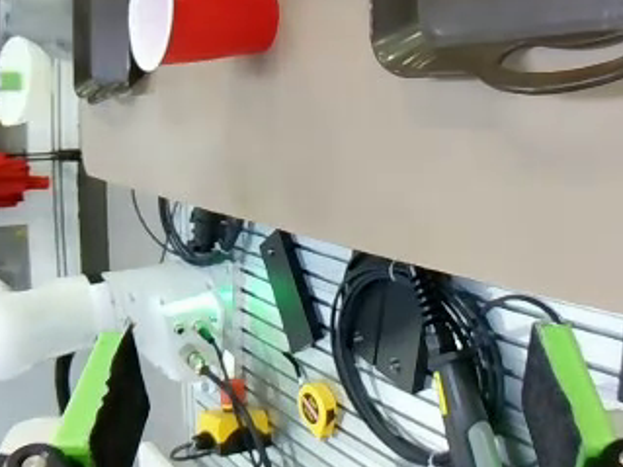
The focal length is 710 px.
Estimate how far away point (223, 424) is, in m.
0.913
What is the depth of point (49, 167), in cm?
400.5
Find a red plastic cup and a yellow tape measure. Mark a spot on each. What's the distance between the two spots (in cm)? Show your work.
Red plastic cup: at (194, 12), depth ≈ 54.6 cm
Yellow tape measure: at (317, 401), depth ≈ 80.6 cm
Offset in the image plane ≈ 42.1 cm
Depth offset = 80.6 − 54.6 = 26.0 cm
Distance = √(offset in the image plane² + depth offset²) = √(42.1² + 26.0²) = 49.5 cm
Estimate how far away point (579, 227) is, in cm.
35.4
